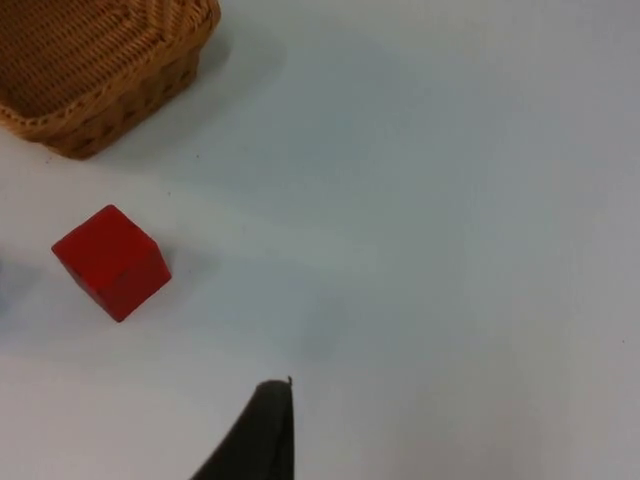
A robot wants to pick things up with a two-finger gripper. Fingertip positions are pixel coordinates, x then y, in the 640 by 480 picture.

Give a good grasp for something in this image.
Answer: [[52, 277], [180, 263]]

